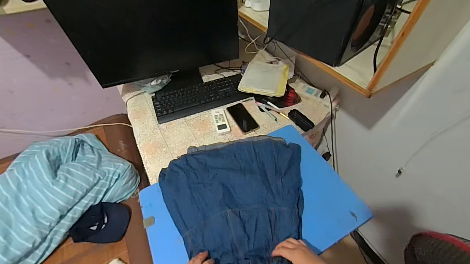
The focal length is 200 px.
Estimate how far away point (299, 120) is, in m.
0.819
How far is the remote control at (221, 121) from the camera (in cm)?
84.4
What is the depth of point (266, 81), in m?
0.949
